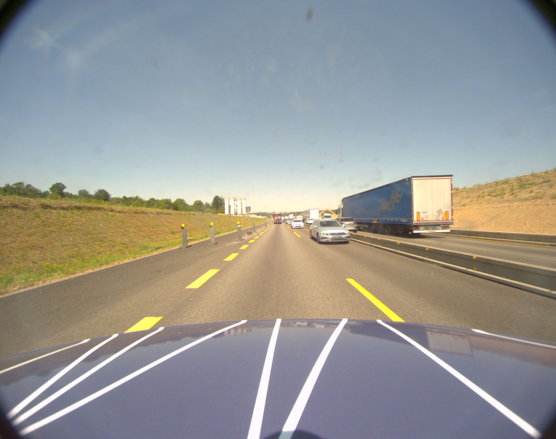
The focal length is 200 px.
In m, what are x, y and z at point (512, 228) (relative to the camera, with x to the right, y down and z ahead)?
(34.09, 0.97, 28.51)

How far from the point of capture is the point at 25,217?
9955 mm

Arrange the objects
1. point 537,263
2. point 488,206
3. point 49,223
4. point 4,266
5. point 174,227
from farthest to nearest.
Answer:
1. point 488,206
2. point 174,227
3. point 49,223
4. point 4,266
5. point 537,263

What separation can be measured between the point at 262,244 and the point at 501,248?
11.9 meters

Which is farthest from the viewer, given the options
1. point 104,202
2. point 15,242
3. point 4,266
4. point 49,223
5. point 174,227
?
point 174,227

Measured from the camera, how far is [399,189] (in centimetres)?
1365

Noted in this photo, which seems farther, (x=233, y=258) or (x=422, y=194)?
(x=422, y=194)

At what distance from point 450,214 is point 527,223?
29606mm

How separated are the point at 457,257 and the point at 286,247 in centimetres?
749

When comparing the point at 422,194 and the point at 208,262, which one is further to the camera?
the point at 422,194

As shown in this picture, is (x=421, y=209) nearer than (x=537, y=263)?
No

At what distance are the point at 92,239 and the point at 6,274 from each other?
479 cm

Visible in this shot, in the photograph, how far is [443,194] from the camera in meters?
11.6

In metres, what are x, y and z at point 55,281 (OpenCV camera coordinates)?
(-7.25, 1.95, 6.33)

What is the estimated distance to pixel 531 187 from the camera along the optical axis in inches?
1508

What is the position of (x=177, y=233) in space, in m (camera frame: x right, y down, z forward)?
(-10.24, 1.23, 19.68)

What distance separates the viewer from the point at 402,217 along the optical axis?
13.2m

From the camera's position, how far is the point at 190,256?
31.7 ft

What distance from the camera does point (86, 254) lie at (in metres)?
9.89

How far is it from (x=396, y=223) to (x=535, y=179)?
5125cm

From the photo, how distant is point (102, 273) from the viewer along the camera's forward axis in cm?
711

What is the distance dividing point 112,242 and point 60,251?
288 cm

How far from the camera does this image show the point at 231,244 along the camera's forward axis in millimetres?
13497
